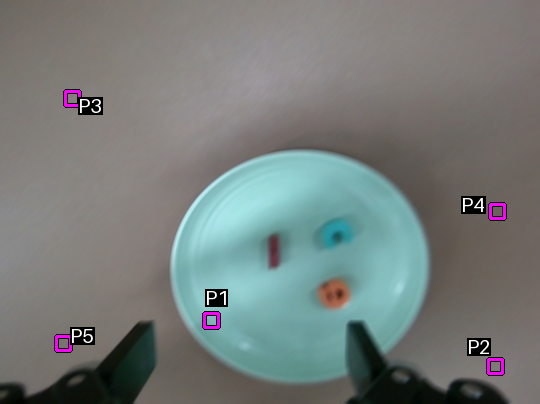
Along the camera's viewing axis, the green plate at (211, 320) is 269 mm out.
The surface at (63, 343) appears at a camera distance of 299 mm.
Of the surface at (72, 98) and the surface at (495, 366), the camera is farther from the surface at (495, 366).
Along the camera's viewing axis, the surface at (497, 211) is 261 mm out.
